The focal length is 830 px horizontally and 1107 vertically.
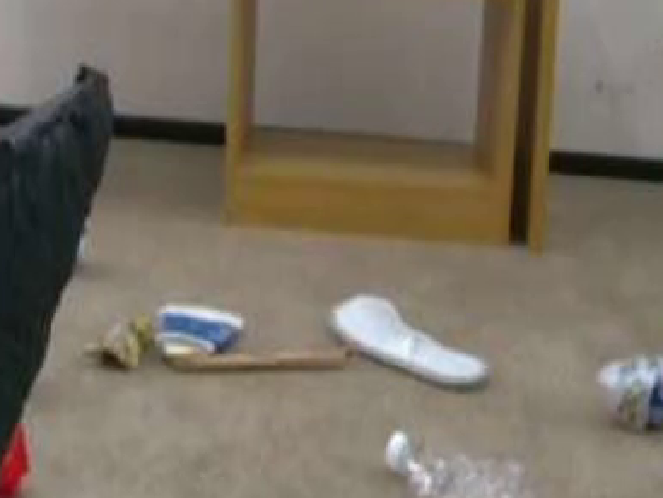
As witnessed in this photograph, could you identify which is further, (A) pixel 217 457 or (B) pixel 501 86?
(B) pixel 501 86

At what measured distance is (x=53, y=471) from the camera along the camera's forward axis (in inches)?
36.81

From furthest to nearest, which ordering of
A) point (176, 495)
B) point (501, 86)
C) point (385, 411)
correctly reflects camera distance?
1. point (501, 86)
2. point (385, 411)
3. point (176, 495)

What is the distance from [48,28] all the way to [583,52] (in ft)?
4.822

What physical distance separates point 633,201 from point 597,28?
1.273 feet

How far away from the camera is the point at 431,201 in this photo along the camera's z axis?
5.466ft

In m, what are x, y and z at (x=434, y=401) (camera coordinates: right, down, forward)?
(0.140, 0.148, 1.113)

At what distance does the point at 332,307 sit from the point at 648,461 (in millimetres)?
538

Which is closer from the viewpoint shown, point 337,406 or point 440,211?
point 337,406

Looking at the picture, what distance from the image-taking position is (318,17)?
87.61 inches

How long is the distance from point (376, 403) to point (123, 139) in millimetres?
1354

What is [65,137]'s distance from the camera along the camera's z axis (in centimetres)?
10.5

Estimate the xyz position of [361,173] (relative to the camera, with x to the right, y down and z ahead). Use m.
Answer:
(0.066, -0.120, 1.716)

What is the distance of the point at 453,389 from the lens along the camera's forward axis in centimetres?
114.4

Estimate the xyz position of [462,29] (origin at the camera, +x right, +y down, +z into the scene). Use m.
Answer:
(0.362, -0.451, 2.212)

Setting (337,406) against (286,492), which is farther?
(337,406)

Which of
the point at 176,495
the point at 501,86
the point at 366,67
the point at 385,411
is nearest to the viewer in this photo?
the point at 176,495

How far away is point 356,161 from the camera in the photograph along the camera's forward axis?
1.799 metres

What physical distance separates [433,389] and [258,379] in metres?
0.235

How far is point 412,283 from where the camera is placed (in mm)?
1479

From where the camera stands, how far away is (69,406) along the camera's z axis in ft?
3.458

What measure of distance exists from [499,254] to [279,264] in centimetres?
44.1

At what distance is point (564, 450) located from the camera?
102.1 cm
